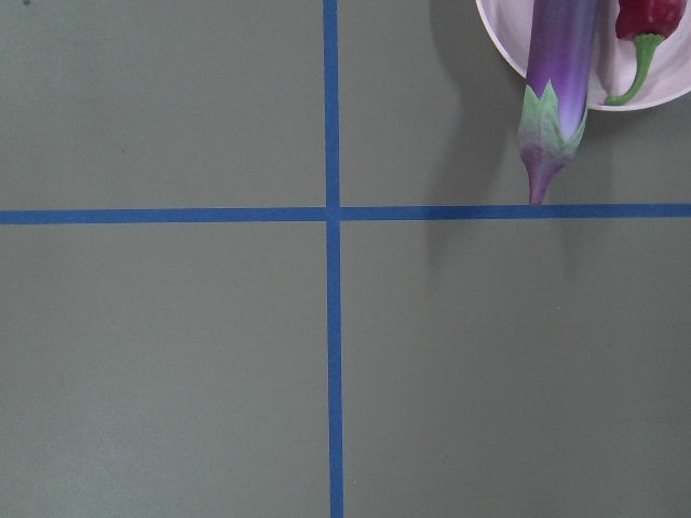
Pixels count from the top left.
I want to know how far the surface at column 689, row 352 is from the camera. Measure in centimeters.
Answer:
37.6 cm
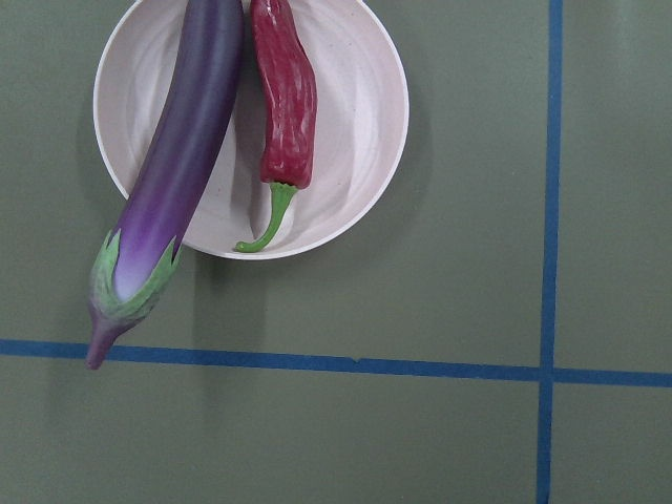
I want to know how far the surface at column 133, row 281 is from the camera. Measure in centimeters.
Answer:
25.4 cm
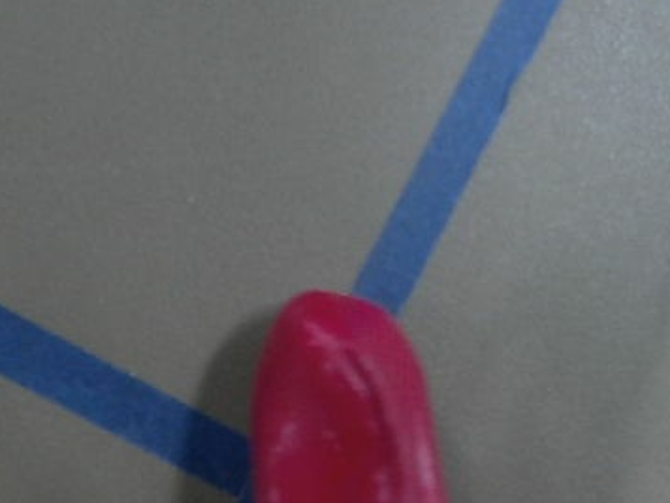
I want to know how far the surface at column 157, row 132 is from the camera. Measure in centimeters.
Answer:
15.6 cm
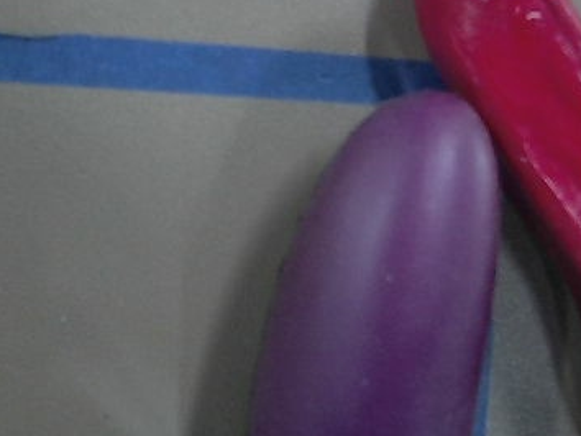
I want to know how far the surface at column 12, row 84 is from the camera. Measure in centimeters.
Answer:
14.2 cm
